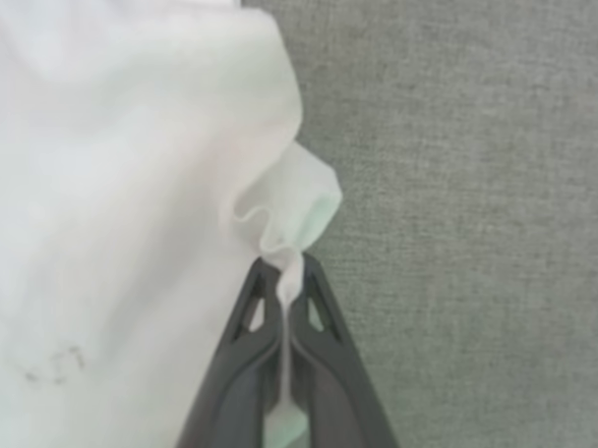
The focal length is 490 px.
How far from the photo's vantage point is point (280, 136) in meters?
0.118

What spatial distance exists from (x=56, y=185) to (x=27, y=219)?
0.034ft

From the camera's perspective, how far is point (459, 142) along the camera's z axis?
0.421 ft

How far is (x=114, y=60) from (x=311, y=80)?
4.6 centimetres

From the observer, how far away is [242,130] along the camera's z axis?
11.6 centimetres

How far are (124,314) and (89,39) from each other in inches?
2.50

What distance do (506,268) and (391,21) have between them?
0.239 feet

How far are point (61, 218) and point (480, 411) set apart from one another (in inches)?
4.88

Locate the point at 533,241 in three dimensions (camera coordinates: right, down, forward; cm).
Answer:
(6.5, 0.5, 13.6)

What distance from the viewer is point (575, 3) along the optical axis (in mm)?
134

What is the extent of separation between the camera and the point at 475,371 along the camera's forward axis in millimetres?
136

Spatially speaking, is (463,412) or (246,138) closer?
(246,138)

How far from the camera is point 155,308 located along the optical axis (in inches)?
4.58

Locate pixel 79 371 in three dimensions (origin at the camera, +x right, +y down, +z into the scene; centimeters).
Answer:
(-5.4, 3.6, 11.3)

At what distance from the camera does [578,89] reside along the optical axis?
0.136 m

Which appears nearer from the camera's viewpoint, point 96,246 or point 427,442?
point 96,246

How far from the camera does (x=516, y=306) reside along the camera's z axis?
0.448 feet

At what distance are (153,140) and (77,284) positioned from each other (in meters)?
0.038

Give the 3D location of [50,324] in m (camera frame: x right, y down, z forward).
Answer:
(-0.059, 0.024, 0.110)

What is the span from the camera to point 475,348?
0.444 ft
